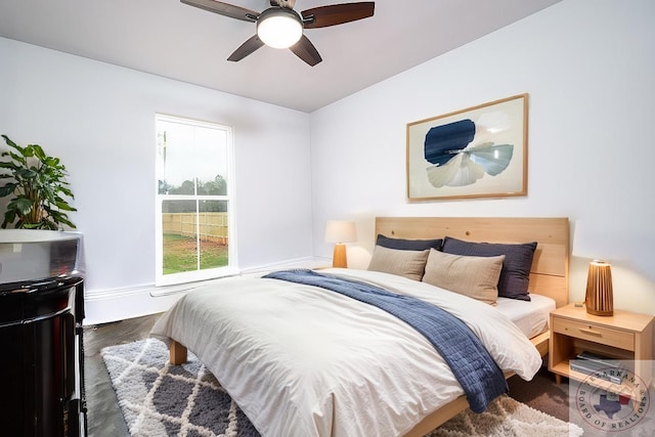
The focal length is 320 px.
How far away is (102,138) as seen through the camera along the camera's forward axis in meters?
3.31

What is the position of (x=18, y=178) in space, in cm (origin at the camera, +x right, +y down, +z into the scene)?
(-252, -33, 261)

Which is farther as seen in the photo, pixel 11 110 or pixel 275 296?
pixel 11 110

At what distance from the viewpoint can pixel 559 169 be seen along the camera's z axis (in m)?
2.43

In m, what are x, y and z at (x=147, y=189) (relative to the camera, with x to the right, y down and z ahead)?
(-2.02, -0.32, 3.60)

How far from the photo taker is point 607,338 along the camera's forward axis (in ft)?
6.15

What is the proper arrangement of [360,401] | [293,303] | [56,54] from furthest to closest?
[56,54] > [293,303] > [360,401]

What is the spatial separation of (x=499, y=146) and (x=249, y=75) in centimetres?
269

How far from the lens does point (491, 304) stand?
7.12ft

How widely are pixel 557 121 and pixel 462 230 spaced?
1124 mm

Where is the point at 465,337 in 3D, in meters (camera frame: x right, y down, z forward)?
(0.69, 0.59, 1.59)

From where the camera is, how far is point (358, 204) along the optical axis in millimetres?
4160

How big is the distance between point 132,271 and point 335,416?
127 inches

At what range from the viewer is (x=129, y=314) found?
3461mm

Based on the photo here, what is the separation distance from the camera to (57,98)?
3082 millimetres

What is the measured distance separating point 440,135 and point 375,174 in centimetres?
96

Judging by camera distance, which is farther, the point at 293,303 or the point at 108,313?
the point at 108,313

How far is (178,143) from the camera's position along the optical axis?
392cm

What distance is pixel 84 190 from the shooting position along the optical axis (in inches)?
126

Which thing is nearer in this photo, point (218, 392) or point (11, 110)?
point (218, 392)

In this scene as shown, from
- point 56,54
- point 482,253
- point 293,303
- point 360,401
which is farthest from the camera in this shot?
point 56,54

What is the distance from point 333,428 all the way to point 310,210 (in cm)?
399

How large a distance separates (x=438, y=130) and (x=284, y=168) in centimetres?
229
